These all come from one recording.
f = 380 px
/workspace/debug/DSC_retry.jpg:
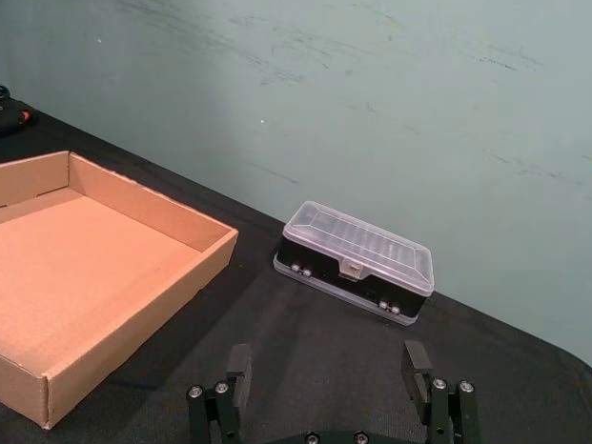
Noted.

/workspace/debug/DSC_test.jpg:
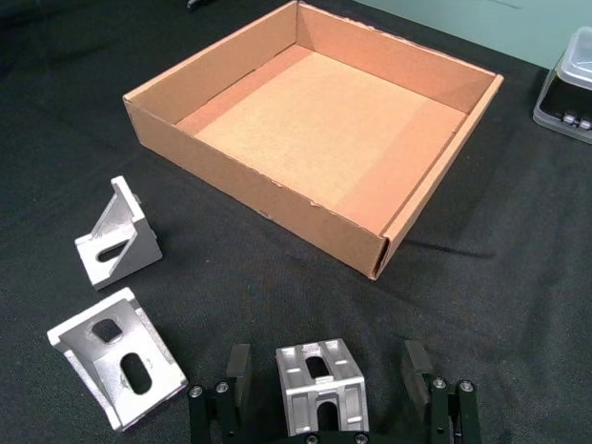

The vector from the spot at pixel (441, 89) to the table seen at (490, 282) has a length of 18.3 centimeters.
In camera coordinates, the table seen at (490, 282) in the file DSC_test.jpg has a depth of 22.5 centimeters.
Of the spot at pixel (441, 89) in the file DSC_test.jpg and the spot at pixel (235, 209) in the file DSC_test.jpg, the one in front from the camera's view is the spot at pixel (235, 209) in the file DSC_test.jpg.
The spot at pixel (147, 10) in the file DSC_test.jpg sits 41.3 centimeters from the camera.
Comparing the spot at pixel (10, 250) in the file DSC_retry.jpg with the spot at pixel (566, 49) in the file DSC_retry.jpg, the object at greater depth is the spot at pixel (566, 49) in the file DSC_retry.jpg.
